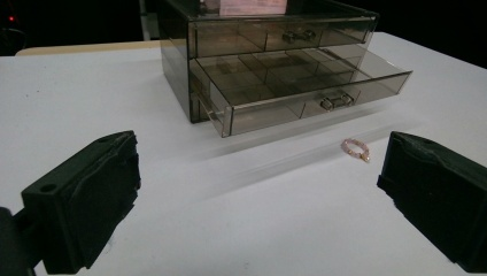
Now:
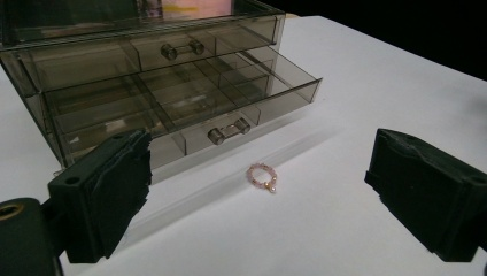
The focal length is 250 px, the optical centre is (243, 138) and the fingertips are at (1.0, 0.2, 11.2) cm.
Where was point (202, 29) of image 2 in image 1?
[316, 20]
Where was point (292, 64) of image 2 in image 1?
[380, 59]
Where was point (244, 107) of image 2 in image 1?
[347, 85]
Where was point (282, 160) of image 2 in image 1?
[371, 140]
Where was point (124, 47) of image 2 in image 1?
[259, 29]
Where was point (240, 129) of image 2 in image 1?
[345, 102]
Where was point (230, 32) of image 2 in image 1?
[334, 27]
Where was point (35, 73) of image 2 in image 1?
[200, 41]
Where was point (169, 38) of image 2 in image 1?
[291, 26]
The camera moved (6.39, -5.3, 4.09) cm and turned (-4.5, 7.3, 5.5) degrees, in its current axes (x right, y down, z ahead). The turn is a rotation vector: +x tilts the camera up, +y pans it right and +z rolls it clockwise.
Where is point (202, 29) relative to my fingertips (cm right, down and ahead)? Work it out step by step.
Same point in image 1: (316, 20)
Lens distortion: small
Corrected for the turn = (316, 20) rotated by (4.5, -7.3, -5.5) degrees = (272, -7)
Disparity in x = 272 - 202 = 70 px
Pixels from centre = 272 - 243 = 29 px
Depth = (focal length * move right - pixels from centre * move ahead) / disparity = (250 * 6.39 - 29 * 4.09) / 70 = (1597.5 - 118.61) / 70 = 1478.89 / 70 = 21.1 cm
Right of the camera = (x - centre x) * depth / focal length = (202 - 243) * 21.1 / 250 = -3.5 cm
Down from the camera = (y - centre y) * depth / focal length = (29 - 138) * 21.1 / 250 = -9.2 cm
Offset = (right, down, depth) - fingertips = (-3.5, -9.2, 21.1) - (1.0, 0.2, 11.2) = (-4.5, -9.4, 9.9) cm
Would the fingertips close on that exact spot? no
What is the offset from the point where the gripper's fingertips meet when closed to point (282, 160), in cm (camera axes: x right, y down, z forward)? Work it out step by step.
Same point in image 1: (371, 140)
Lens distortion: small
Corrected for the turn = (371, 140) rotated by (4.5, -7.3, -5.5) degrees = (332, 111)
Disparity in x = 332 - 282 = 50 px
Pixels from centre = 332 - 243 = 89 px
Depth = (focal length * move right - pixels from centre * move ahead) / disparity = (250 * 6.39 - 89 * 4.09) / 50 = (1597.5 - 364.01) / 50 = 1233.49 / 50 = 24.7 cm
Right of the camera = (x - centre x) * depth / focal length = (282 - 243) * 24.7 / 250 = 3.9 cm
Down from the camera = (y - centre y) * depth / focal length = (160 - 138) * 24.7 / 250 = 2.2 cm
Offset = (right, down, depth) - fingertips = (3.9, 2.2, 24.7) - (1.0, 0.2, 11.2) = (2.9, 2.0, 13.5) cm
Would the fingertips close on that exact spot? no
